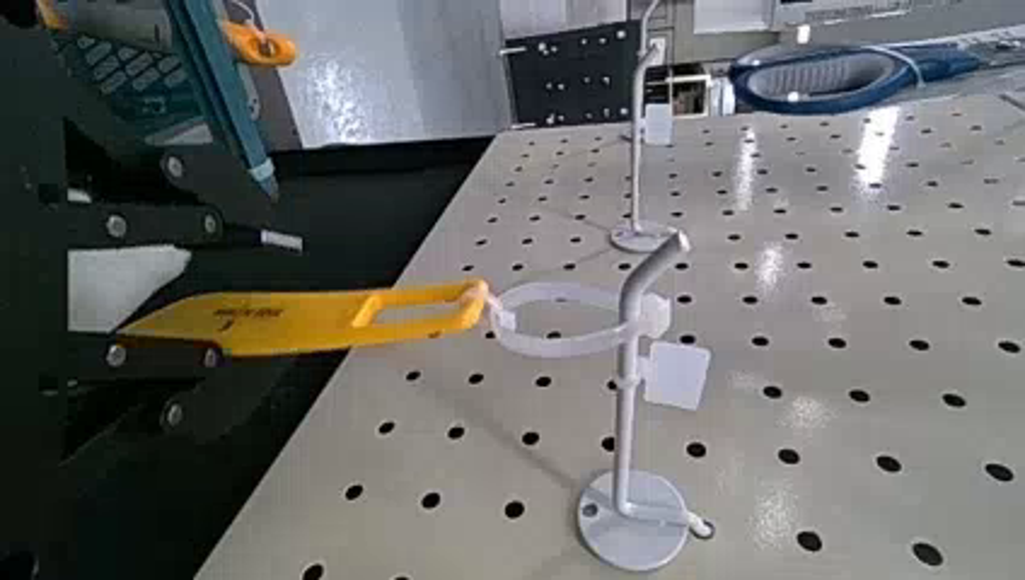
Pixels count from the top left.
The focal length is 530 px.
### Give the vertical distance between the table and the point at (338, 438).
0.00m

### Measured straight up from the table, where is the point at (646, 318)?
0.08m

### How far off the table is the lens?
0.15m

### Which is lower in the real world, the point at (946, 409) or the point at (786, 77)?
the point at (946, 409)

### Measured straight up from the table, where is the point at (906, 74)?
0.09m

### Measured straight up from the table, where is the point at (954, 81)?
0.08m

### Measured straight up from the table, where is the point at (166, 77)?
0.11m

